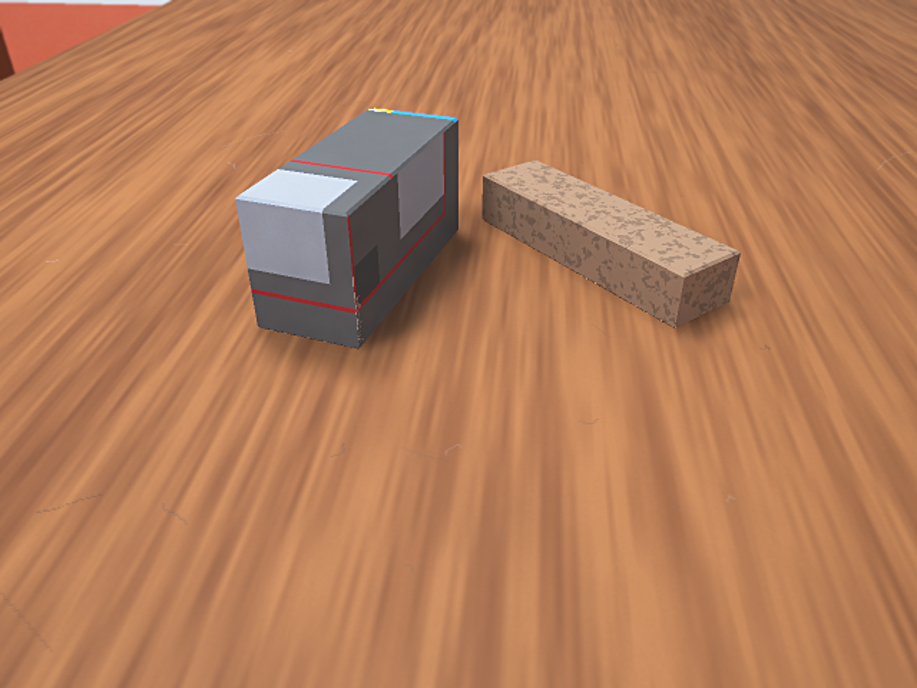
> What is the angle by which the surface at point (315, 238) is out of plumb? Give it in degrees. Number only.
0
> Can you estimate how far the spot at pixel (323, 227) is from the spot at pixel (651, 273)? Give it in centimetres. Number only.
9.6
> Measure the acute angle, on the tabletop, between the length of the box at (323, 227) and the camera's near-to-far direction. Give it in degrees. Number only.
20
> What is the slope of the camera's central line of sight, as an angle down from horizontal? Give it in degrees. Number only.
34
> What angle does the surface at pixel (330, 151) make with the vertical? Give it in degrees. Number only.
90
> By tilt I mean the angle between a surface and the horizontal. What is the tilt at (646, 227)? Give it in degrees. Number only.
0
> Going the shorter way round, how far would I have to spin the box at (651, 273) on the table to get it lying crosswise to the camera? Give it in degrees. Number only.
54
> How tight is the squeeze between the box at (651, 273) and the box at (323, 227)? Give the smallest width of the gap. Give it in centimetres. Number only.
1.3
